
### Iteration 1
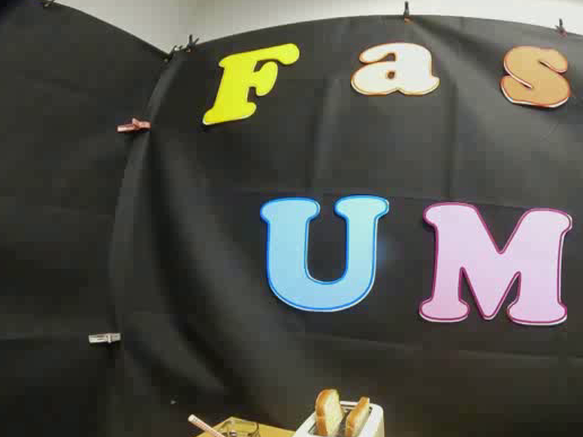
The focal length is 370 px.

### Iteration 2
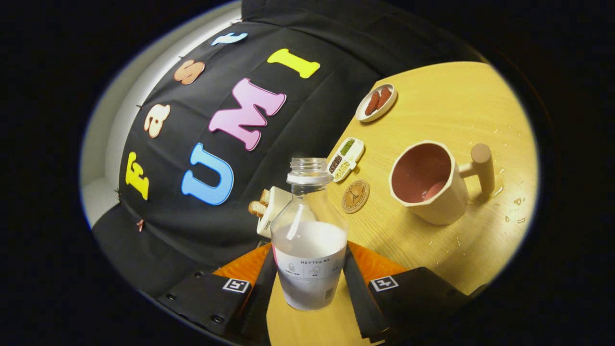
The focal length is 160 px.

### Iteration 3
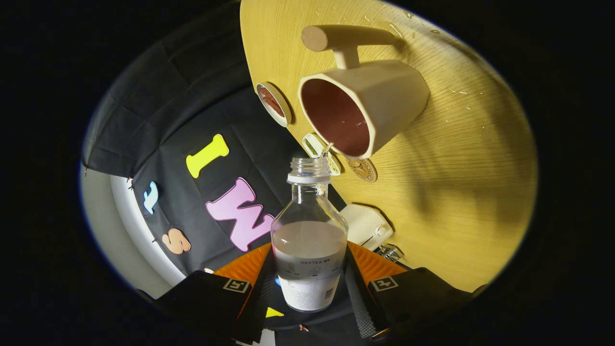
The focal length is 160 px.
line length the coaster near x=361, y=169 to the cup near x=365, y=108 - 28 centimeters
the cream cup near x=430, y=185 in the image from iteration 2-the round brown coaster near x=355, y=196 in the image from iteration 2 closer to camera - The cream cup
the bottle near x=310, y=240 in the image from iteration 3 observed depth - 10 centimeters
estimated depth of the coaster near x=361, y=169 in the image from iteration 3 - 34 centimeters
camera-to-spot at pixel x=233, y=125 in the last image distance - 74 centimeters
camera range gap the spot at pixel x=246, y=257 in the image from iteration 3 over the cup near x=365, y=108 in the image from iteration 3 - 3 centimeters
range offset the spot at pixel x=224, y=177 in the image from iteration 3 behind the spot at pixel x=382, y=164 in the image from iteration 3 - 44 centimeters
